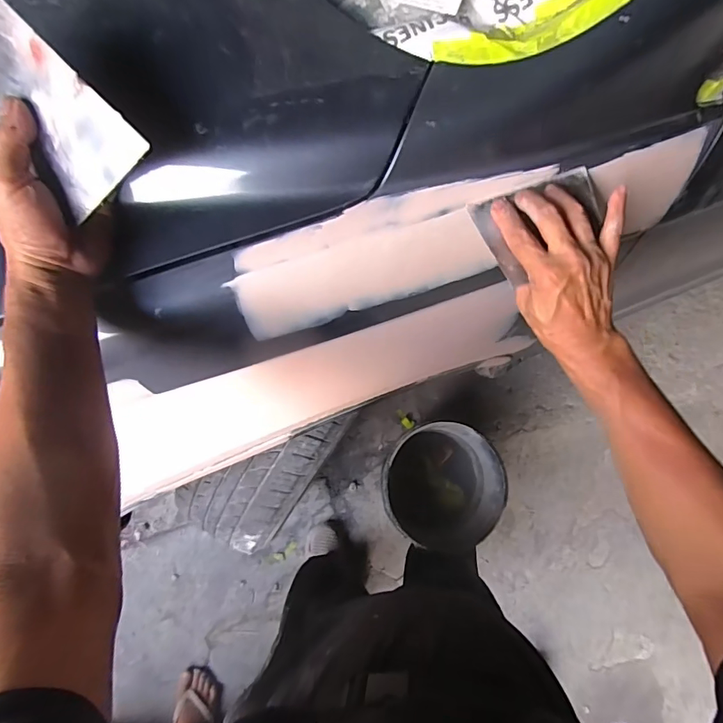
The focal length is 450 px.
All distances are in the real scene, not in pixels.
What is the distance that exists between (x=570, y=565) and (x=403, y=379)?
42.84 inches

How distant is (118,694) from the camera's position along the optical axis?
1.179 m

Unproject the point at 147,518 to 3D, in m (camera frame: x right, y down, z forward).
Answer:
(-0.616, 0.460, 1.308)

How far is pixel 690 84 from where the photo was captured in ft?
1.381

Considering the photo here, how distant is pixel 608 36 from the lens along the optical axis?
0.373 metres

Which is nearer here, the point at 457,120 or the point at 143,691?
the point at 457,120

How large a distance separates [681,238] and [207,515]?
3.559ft

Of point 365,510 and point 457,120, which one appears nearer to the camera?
point 457,120

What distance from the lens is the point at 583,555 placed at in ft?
4.282

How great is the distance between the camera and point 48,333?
1.121ft

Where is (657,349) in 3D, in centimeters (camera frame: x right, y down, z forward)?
(95.0, -3.3, 140.4)

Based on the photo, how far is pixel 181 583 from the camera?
4.147ft

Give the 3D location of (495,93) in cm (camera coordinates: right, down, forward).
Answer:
(11.6, -22.6, 39.8)

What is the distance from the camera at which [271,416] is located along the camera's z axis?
53.8cm

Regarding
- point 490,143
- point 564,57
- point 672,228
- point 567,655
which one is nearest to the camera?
point 564,57

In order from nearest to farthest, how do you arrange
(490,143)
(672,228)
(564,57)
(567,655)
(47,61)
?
(47,61), (564,57), (490,143), (672,228), (567,655)

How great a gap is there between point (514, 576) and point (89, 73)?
1391 millimetres

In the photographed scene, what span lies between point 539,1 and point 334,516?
3.971 feet

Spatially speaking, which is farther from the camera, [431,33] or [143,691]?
[143,691]

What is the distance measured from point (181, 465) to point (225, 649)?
981 millimetres

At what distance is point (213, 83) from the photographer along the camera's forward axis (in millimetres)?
394

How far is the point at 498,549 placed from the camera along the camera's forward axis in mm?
1267

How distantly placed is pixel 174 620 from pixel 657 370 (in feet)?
5.422
